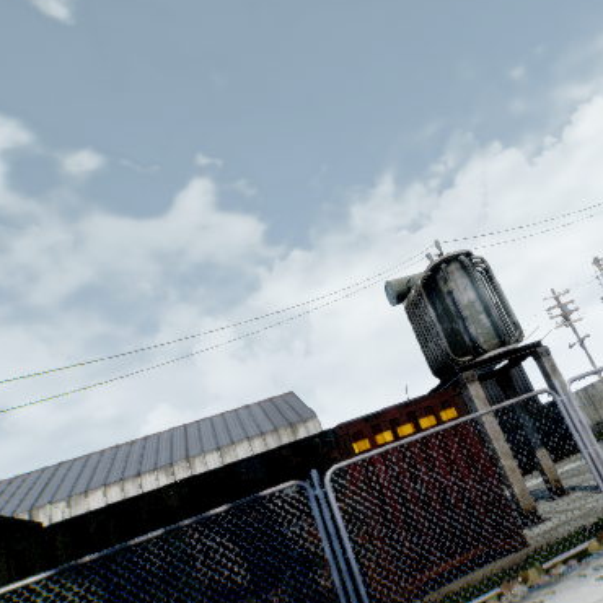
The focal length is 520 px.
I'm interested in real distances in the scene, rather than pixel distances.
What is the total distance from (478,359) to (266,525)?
641 centimetres

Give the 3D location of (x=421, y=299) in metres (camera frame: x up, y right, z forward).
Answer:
(0.01, 3.22, 13.34)

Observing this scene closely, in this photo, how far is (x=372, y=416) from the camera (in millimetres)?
9457

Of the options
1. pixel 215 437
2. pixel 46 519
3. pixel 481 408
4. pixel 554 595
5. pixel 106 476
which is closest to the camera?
pixel 554 595

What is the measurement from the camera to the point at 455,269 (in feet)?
42.8

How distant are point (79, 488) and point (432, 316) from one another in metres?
47.9

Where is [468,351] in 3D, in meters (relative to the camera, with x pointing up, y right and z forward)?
(-1.30, 4.27, 12.67)

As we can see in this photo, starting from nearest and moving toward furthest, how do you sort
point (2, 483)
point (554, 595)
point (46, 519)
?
point (554, 595), point (46, 519), point (2, 483)

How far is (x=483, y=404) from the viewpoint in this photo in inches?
450

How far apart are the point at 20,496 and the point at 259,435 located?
22.6 m

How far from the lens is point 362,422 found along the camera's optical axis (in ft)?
30.8

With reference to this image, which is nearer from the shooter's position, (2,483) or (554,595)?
(554,595)

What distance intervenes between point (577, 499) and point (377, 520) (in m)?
5.85

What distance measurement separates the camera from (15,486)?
187ft

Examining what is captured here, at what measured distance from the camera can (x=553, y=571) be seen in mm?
6116

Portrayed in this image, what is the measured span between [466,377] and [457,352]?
1674 millimetres

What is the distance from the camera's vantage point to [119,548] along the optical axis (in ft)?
19.8

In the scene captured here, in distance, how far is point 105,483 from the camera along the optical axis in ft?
167

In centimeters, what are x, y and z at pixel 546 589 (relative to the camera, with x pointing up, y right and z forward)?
(-343, 293, 589)

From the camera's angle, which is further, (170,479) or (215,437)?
(215,437)

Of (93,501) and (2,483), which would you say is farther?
(2,483)

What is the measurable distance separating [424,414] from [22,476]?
6155 cm

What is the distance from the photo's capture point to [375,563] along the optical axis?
8.38m
